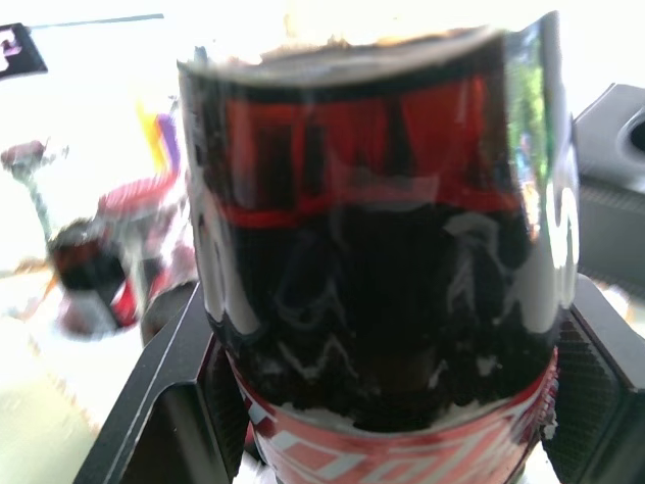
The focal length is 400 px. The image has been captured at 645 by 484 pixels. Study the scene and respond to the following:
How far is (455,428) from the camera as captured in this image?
5.5 cm

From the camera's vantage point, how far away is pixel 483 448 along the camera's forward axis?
0.06 meters

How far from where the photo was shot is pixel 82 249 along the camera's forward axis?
0.678ft

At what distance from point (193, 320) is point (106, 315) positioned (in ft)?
0.57

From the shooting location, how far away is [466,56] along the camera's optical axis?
0.147 ft

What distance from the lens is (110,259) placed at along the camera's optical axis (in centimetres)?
21.3

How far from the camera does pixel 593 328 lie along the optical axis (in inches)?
2.48

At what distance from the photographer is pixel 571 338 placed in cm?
6.5

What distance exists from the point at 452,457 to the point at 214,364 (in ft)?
0.12

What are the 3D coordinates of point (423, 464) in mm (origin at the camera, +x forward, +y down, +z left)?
(56, 31, -14)

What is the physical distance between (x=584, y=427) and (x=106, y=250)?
0.22 metres

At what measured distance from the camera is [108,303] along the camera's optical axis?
0.21 metres

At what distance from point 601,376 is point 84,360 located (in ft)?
0.72

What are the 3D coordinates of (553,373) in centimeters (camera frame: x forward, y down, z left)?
(6.2, 2.0, -3.6)

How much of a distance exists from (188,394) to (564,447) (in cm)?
6.0

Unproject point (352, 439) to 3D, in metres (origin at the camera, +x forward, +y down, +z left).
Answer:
(0.055, 0.027, -0.004)

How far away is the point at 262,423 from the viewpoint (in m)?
0.06
